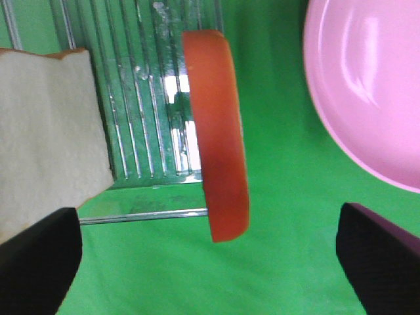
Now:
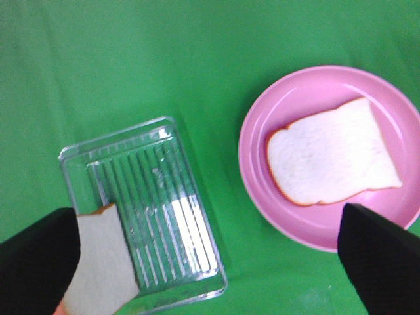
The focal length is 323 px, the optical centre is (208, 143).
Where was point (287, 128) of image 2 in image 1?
out of view
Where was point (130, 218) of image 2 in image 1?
[111, 78]
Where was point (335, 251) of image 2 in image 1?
[410, 186]
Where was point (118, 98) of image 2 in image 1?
out of view
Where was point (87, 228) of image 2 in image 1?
[27, 75]
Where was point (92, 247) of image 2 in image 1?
[36, 109]
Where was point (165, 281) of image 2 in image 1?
[151, 176]
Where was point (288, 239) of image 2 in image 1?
[337, 154]
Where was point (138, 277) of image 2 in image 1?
[115, 163]
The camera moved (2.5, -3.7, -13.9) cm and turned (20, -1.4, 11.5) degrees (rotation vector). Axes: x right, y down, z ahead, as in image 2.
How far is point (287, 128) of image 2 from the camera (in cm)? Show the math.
In image 1: out of view, so can't triangulate
Depth: about 37.7 cm
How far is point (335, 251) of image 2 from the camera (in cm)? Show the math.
In image 1: (410, 186)
Lens distortion: small
Corrected for the turn = (410, 186) rotated by (-20, 1.4, -11.5) degrees = (458, 263)
Disparity in x = 458 - 335 = 123 px
Pixels from centre = 458 - 208 = 250 px
Depth = (focal length * move right - pixels from centre * move ahead) / disparity = (323 * 2.5 - 250 * (-13.9)) / 123 = (807.5 - (-3475)) / 123 = 4282.5 / 123 = 34.8 cm
